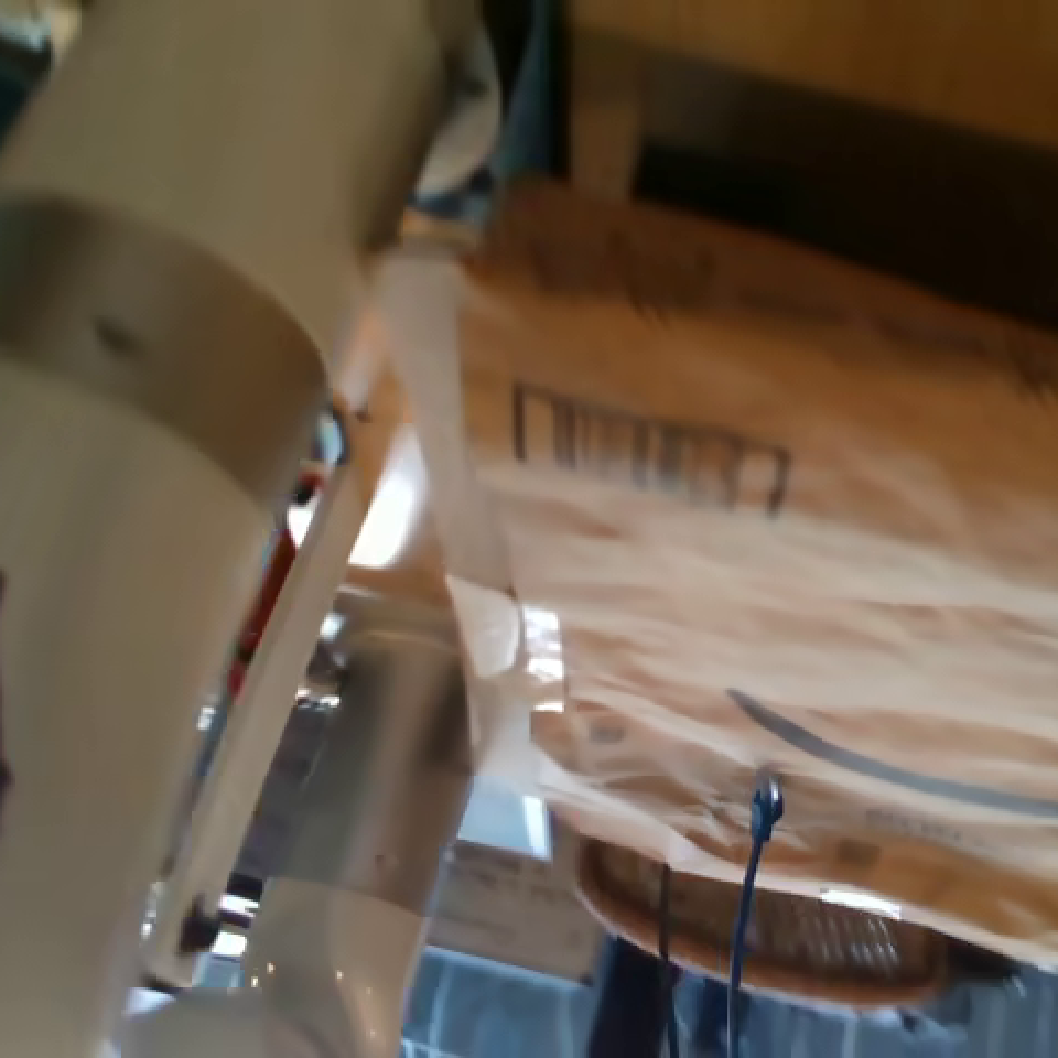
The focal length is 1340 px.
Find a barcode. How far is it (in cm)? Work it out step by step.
Position in the image: (702, 463)
Edge pixels: (514, 421), (788, 484)
Size in pixels = sqrt((788 - 514)^2 + (484 - 421)^2) = 281 px
Real size ≈ 7.8 cm
Depth = focal length * real size / size in pixels = 1340 * 7.8 / 281 = 37.2 cm
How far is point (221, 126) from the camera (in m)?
0.310
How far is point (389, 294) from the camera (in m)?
0.351
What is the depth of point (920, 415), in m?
0.341
